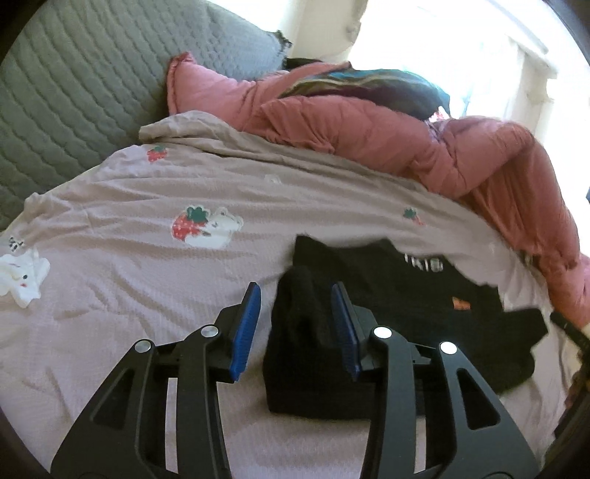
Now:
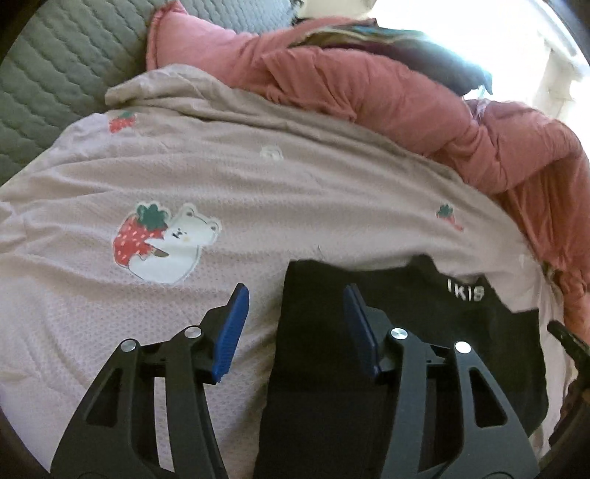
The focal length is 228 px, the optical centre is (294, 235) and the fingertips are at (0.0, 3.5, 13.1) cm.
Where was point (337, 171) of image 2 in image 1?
[321, 190]
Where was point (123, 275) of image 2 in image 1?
[182, 244]
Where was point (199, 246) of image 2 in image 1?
[231, 230]
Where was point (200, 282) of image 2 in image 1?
[233, 248]
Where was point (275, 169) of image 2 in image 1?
[276, 189]
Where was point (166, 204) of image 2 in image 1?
[207, 207]
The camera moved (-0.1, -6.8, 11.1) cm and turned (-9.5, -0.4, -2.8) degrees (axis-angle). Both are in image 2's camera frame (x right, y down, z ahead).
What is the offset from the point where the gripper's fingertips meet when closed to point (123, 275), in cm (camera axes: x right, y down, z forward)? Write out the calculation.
In image 1: (182, 244)
Lens distortion: too large to triangulate
Depth by eye: about 14.0 cm
Right of the camera: about -13.5 cm
Down from the camera: about 3.2 cm
From the fingertips = (right, down, depth) - fingertips = (-13.5, 3.2, 14.0) - (0.0, 3.5, 13.1) = (-13.5, -0.3, 0.9) cm
Between the fingers? no
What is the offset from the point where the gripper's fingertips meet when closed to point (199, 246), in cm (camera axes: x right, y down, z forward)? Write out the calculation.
In image 1: (231, 230)
Lens distortion: small
Corrected for the turn = (231, 230) rotated by (9.5, 0.4, 2.8) degrees = (233, 189)
Shift in y = 189 - 246 = -57 px
Pixels from centre = 189 - 235 = -46 px
Depth = (focal length * move down - pixels from centre * move ahead) / shift = (228 * (-6.8) - (-46) * 11.1) / (-57) = (-1550.4 - (-510.6)) / (-57) = -1039.8 / (-57) = 18.2 cm
Right of the camera: about -8.1 cm
Down from the camera: about 1.0 cm
From the fingertips = (right, down, depth) - fingertips = (-8.1, 1.0, 18.2) - (0.0, 3.5, 13.1) = (-8.1, -2.5, 5.1) cm
Between the fingers? no
